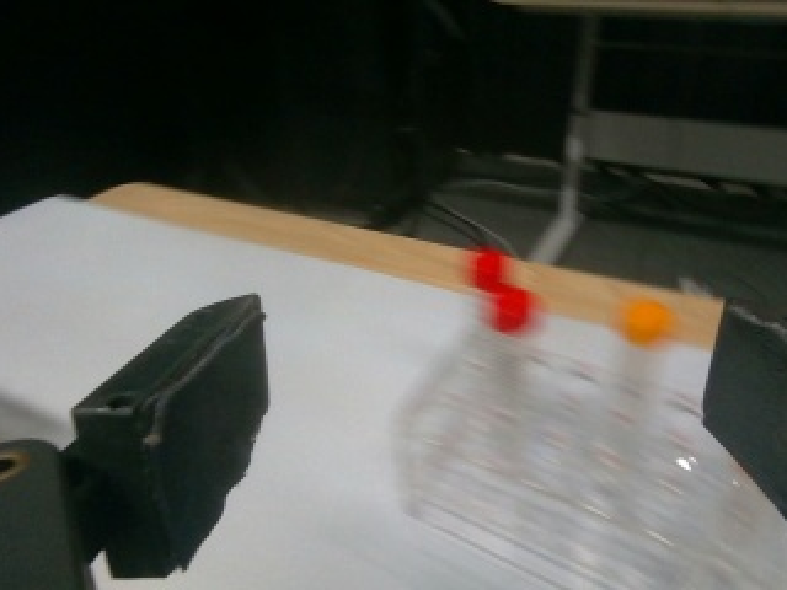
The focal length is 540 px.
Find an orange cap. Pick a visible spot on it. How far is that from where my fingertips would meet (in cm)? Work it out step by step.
Where the fingertips would meet: pixel (474, 325), depth ≈ 11.2 cm
Orange cap: pixel (648, 315), depth ≈ 21.4 cm
Forward = object depth − fingertip depth = 21.4 − 11.2 = 10.2 cm
Right of the fingertips ≈ 7.8 cm
Down from the fingertips ≈ 0.2 cm
Straight-line distance = √(forward² + right² + down²) = √(10.2² + 7.8² + 0.2²) = 12.8 cm
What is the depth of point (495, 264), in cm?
24.0
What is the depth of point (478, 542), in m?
0.264
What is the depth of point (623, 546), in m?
0.244
